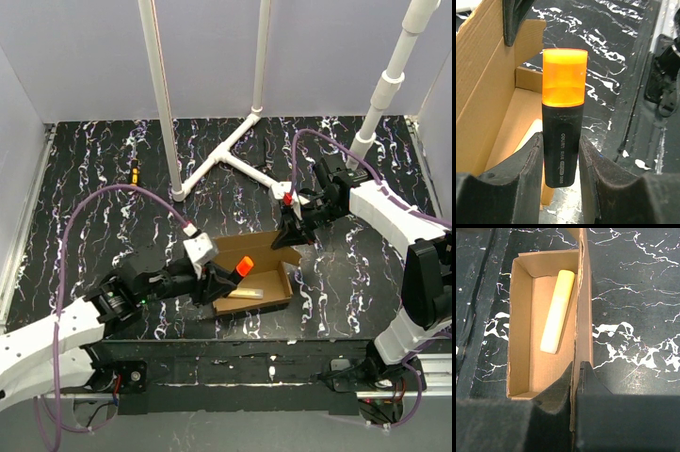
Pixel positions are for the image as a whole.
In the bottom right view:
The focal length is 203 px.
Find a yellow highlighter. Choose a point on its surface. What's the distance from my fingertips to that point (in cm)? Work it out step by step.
Where the fingertips would meet: pixel (579, 366), depth ~ 14.9 cm
Yellow highlighter: pixel (557, 312), depth ~ 27.4 cm
Ahead = object depth - fingertip depth = 27.4 - 14.9 = 12.5 cm
Right of the fingertips ~ -3.7 cm
Down from the fingertips ~ -5.8 cm
Total distance = sqrt(ahead**2 + right**2 + down**2) = sqrt(12.5**2 + (-3.7)**2 + (-5.8)**2) = 14.3 cm
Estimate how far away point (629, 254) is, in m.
0.299
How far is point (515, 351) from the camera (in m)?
0.250
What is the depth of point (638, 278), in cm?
29.0
